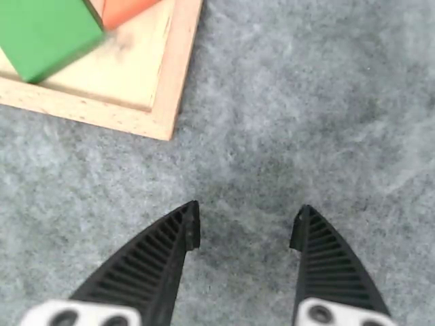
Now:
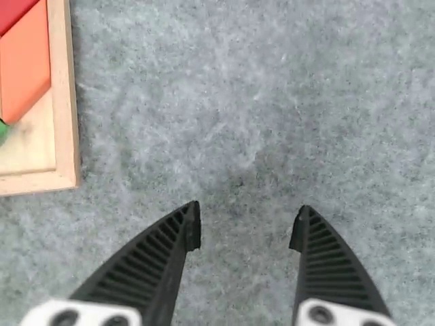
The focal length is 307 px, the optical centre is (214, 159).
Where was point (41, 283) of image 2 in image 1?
[93, 239]
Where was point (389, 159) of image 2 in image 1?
out of view
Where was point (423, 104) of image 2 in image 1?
out of view
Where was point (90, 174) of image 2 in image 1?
[185, 128]
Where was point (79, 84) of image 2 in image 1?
[209, 4]
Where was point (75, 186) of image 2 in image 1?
[166, 139]
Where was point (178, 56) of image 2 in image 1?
[347, 7]
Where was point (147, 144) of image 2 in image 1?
[267, 113]
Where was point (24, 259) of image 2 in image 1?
[80, 203]
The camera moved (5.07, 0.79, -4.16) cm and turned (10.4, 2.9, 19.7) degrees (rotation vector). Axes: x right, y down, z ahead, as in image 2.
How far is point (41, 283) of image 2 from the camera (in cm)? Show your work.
Same point in image 1: (93, 239)
Lens distortion: small
With the camera's turn undone = (93, 239) rotated by (-10.4, -2.9, -19.7) degrees = (112, 347)
Parallax in x = 112 - 41 = 71 px
Pixels from centre = 112 - 214 = -102 px
Depth = (focal length * move right - pixels from centre * move ahead) / parallax = (307 * 5.07 - (-102) * (-4.16)) / 71 = (1556.49 - 424.32) / 71 = 1132.17 / 71 = 15.9 cm
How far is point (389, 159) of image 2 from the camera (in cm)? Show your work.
Same point in image 1: out of view, so can't triangulate
Depth by eye ≈ 19.0 cm
